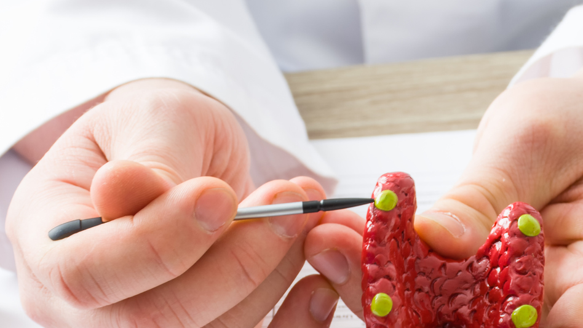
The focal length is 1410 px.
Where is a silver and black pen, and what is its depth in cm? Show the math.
Position in the image: (240, 214)
Edges: (47, 232), (370, 201)
Size in the image = √((370 - 47)² + (232 - 201)²) = 324 px
Real size ≈ 11.6 cm
Depth = focal length · real size / size in the image = 1410 · 11.6 / 324 = 50.5 cm
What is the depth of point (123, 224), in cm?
49.1
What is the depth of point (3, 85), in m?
0.660
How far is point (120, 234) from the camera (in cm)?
49.0
